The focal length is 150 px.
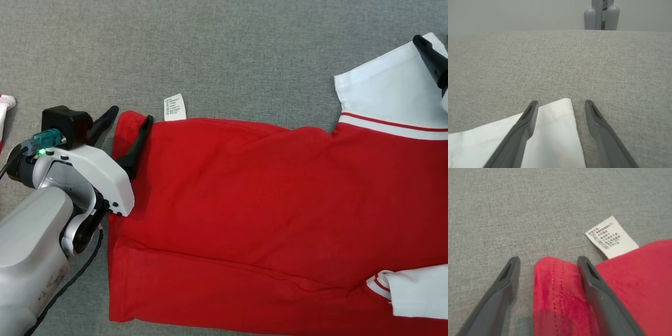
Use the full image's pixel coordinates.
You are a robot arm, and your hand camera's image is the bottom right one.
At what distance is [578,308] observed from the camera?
0.09m

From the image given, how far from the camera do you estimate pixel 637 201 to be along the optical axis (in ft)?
0.49

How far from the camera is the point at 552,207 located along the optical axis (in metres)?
0.13

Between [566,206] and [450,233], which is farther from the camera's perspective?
[566,206]

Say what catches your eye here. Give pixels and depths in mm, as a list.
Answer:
- white care label [611,237]: 115 mm

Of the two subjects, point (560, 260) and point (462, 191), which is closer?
point (560, 260)

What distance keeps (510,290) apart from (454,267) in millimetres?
46

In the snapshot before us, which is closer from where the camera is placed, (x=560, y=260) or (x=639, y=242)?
(x=560, y=260)

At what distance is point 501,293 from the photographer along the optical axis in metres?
0.07

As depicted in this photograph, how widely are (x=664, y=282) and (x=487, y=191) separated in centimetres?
16.4

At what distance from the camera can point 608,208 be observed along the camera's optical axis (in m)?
0.14

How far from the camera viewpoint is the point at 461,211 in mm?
115

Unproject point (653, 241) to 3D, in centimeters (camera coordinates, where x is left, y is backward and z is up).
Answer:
(-7.8, -12.4, 0.9)

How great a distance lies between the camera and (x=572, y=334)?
80 mm

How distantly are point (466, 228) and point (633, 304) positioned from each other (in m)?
0.13

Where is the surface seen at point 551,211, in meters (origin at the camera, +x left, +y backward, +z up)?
(0.007, -0.127, 0.036)

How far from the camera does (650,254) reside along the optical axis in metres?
0.11

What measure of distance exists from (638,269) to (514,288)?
84mm
